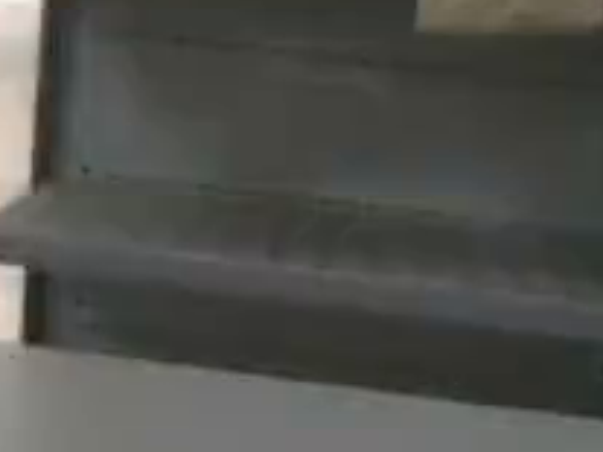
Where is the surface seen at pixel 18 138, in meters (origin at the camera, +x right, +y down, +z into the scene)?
(-0.477, -0.144, 1.650)

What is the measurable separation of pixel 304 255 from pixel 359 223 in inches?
7.96

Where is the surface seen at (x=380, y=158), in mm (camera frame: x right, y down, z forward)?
(112, -93, 1404)

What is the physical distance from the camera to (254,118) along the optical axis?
1.408m

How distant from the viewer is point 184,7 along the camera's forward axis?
4.553ft

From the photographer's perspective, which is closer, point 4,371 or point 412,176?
point 4,371

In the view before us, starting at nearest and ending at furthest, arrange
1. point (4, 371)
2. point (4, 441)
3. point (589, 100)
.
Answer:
point (4, 441)
point (4, 371)
point (589, 100)

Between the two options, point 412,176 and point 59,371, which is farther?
point 412,176

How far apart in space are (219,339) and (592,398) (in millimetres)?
560

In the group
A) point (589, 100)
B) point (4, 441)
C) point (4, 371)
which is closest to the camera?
point (4, 441)

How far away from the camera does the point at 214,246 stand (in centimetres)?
110.9

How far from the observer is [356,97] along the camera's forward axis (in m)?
1.392

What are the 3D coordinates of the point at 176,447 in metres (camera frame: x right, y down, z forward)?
(-0.056, 0.098, 0.420)

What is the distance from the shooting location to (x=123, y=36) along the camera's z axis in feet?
4.607

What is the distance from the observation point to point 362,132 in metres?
1.399

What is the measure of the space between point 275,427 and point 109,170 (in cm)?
103.5

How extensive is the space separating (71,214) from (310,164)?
37.5cm

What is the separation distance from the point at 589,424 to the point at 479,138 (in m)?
0.920

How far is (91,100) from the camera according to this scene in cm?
142.5

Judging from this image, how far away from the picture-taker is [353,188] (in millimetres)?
1419

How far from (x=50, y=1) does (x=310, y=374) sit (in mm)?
655

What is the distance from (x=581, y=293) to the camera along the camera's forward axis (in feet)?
3.602
